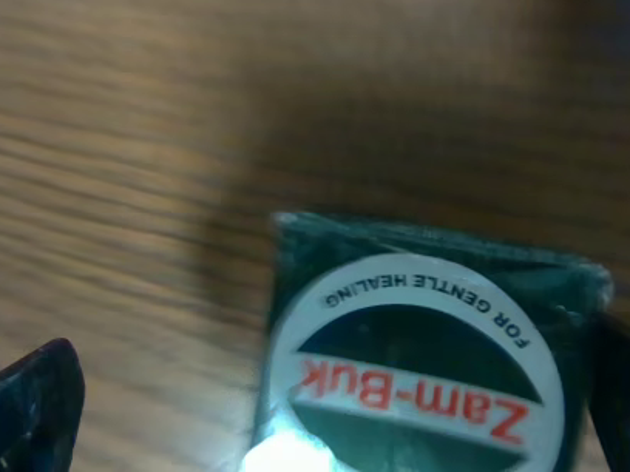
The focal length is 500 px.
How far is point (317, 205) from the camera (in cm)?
12.6
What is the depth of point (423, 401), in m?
0.087
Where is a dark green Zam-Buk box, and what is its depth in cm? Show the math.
Location: (428, 374)
Endpoints: (271, 340), (589, 383)
Span in the image = sqrt((589 - 271)^2 + (383 - 340)^2) = 321 px
Physical span: about 5.7 cm
Distance from the camera = focal length * physical span / span in the image = 500 * 5.7 / 321 = 8.9 cm
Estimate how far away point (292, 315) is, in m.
0.094
